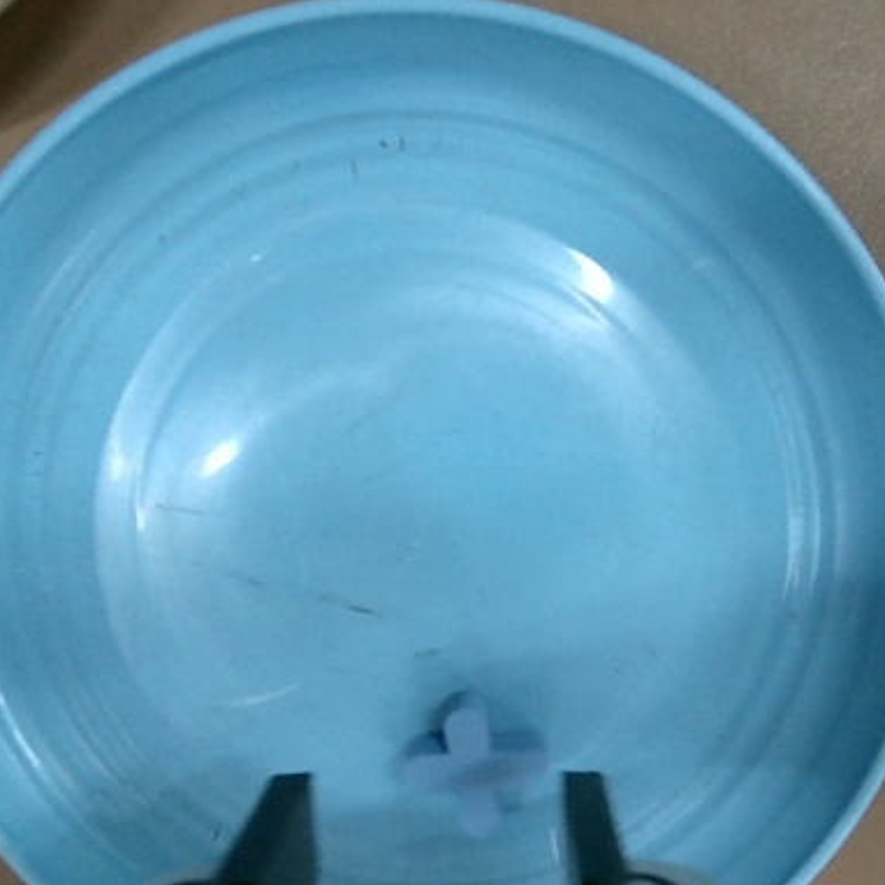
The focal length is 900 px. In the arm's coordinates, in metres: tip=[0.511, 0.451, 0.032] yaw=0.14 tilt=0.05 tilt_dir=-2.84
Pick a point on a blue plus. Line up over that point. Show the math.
Blue plus: at (473, 756)
Going straight down, the gripper lands at: (447, 762)
Error right in the picture ≈ 0.006 m
Error up in the picture ≈ 0.001 m
Picture right, in the arm's axes = (cos(yaw), sin(yaw)) = (cos(0.14), sin(0.14)) = (0.990, 0.140)
Picture up, in the arm's axes = (-sin(yaw), cos(yaw)) = (-0.140, 0.990)
Move = error right * picture right + error up * picture up = 0.006 * (0.990, 0.140) + 0.001 * (-0.140, 0.990) = (0.006, 0.002) m
Target = tip + move = (0.511, 0.451) + (0.006, 0.002) = (0.517, 0.453) m
Length of the move = sqrt(0.006^2 + 0.002^2) = 0.006 m
Lined up before moving (within 0.02 m)? 0.006 < 0.02, so yes
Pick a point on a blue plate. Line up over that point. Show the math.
Blue plate: at (422, 348)
Going straight down, the gripper lands at: (447, 762)
Error right in the picture ≈ -0.004 m
Error up in the picture ≈ 0.085 m
Picture right, in the arm's axes = (cos(yaw), sin(yaw)) = (cos(0.14), sin(0.14)) = (0.990, 0.140)
Picture up, in the arm's axes = (-sin(yaw), cos(yaw)) = (-0.140, 0.990)
Move = error right * picture right + error up * picture up = -0.004 * (0.990, 0.140) + 0.085 * (-0.140, 0.990) = (-0.016, 0.084) m
Target = tip + move = (0.511, 0.451) + (-0.016, 0.084) = (0.495, 0.535) m
Length of the move = sqrt((-0.016)^2 + 0.084^2) = 0.086 m
Lined up before moving (within 0.02 m)? 0.086 >= 0.02, so no
